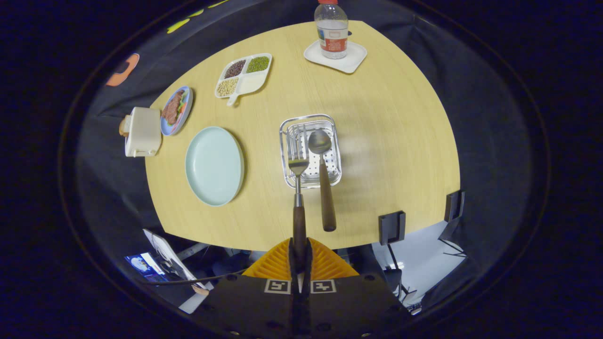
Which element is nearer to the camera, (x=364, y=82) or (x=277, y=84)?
(x=364, y=82)

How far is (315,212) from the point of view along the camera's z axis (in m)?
0.289

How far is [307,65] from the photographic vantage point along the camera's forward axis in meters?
0.271

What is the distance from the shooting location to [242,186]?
31.6cm

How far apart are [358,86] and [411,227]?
36.8 centimetres

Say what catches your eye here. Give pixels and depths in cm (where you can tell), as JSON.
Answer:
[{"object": "fork", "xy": [298, 197]}, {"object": "table", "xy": [386, 141], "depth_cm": 25.8}, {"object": "bare plate", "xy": [214, 165], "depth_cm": 32.2}, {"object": "wire cutlery holder", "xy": [310, 151]}]

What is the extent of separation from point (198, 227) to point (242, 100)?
45.2cm

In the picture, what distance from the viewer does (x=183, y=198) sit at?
0.362m

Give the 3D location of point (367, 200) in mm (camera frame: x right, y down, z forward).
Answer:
(118, 63, 269)

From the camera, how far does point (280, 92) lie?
11.36 inches

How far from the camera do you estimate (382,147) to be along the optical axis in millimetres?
260

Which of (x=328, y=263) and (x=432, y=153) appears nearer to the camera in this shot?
(x=328, y=263)

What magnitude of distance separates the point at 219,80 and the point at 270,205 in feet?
1.375

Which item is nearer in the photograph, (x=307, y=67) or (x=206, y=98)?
(x=307, y=67)

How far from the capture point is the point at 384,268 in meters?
0.999

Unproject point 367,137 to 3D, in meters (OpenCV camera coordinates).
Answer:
(0.116, -0.075, 0.264)

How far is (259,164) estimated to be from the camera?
1.001 ft

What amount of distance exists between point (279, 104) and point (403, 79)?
1.003 feet
